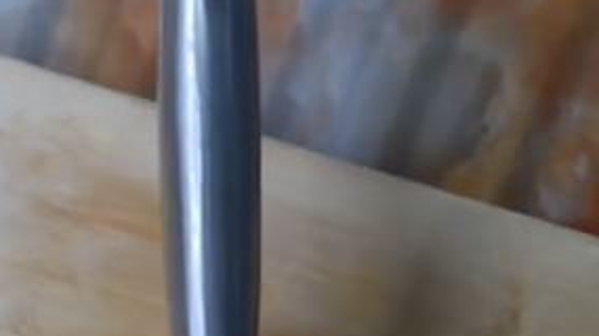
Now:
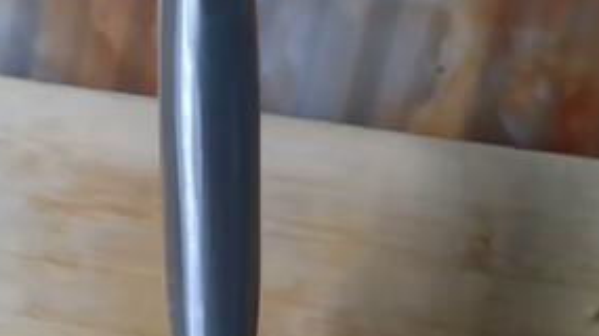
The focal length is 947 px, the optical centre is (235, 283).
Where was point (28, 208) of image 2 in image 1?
[27, 212]
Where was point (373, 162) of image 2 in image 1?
[410, 218]
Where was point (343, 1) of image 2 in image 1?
[394, 43]
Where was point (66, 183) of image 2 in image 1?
[74, 191]
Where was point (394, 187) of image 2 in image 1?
[428, 247]
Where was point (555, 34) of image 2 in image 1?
out of view
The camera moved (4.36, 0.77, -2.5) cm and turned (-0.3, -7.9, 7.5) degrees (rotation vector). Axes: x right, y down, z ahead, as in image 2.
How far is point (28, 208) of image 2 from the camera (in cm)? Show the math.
Match in image 1: (27, 212)
Lens distortion: small
Without the rotation = (27, 212) rotated by (0.3, 7.9, -7.5) degrees = (153, 227)
Parallax in x = 153 - 28 = 125 px
Pixels from centre = 153 - 235 = -82 px
Depth = (focal length · move right - pixels from centre · move ahead) / parallax = (947 · 4.36 - (-82) · (-2.5)) / 125 = (4128.92 - 205) / 125 = 3923.92 / 125 = 31.4 cm
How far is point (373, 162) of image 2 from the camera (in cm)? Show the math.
Match in image 1: (410, 218)
Lens distortion: small
Without the rotation = (410, 218) rotated by (0.3, 7.9, -7.5) degrees = (538, 179)
Parallax in x = 538 - 373 = 165 px
Pixels from centre = 538 - 235 = 303 px
Depth = (focal length · move right - pixels from centre · move ahead) / parallax = (947 · 4.36 - 303 · (-2.5)) / 165 = (4128.92 - (-757.5)) / 165 = 4886.42 / 165 = 29.6 cm
